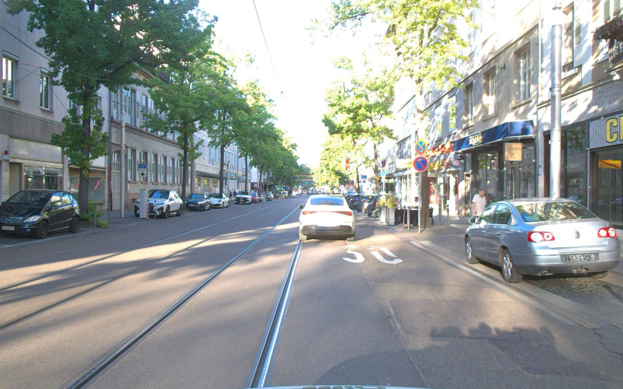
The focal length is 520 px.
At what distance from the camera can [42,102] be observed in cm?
2777

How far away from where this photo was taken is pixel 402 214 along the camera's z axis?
26.0 m

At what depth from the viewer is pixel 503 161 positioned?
25.1 metres

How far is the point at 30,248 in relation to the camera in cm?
1620

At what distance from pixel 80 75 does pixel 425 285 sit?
1946cm

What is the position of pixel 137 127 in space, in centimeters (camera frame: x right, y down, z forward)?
(-1443, -491, 4214)

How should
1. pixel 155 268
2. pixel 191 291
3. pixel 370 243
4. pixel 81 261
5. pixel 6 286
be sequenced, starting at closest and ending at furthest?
pixel 191 291 < pixel 6 286 < pixel 155 268 < pixel 81 261 < pixel 370 243

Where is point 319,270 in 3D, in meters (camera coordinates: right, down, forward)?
(0.05, 1.51, 10.47)

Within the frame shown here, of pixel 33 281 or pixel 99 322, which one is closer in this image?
pixel 99 322

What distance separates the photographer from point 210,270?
34.4 ft

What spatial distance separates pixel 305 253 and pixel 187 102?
1122 inches

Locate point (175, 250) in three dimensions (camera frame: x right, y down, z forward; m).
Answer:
(-3.84, 1.54, 14.23)

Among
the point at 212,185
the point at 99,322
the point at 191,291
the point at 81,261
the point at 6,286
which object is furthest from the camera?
the point at 212,185

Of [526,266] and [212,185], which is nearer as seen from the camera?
[526,266]

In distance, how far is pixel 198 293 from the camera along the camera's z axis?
8132 millimetres

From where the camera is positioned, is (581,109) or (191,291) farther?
(581,109)

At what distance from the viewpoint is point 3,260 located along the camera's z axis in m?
12.7

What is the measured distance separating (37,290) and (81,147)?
16.1 m

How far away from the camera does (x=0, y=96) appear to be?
2377 cm

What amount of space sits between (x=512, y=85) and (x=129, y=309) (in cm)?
2030

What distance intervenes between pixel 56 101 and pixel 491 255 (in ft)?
85.8

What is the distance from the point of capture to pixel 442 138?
35.7m

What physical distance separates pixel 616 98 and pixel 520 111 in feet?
24.1
